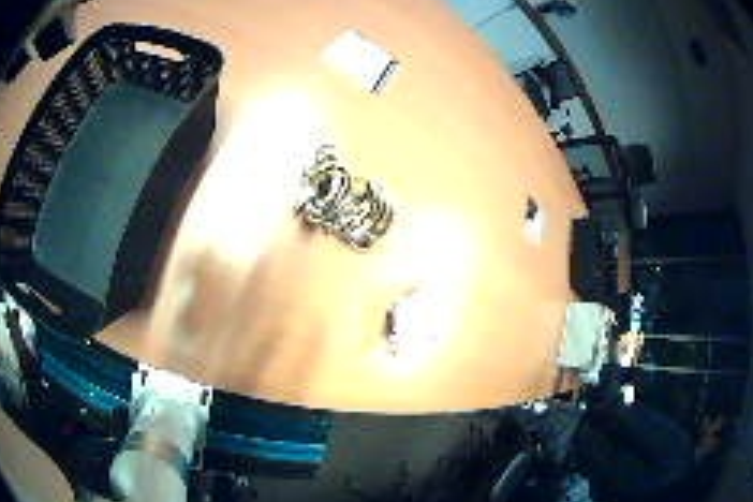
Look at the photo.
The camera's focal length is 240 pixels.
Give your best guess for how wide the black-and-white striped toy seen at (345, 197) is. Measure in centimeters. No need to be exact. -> About 16 cm.
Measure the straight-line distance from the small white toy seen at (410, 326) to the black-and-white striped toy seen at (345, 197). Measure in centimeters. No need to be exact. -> About 24 cm.
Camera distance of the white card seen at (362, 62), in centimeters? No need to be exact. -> About 44 cm.
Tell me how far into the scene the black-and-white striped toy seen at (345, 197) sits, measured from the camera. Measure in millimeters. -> About 342 mm.
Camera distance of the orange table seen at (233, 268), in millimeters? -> About 321 mm.
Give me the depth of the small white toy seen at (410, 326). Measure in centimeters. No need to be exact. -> About 42 cm.
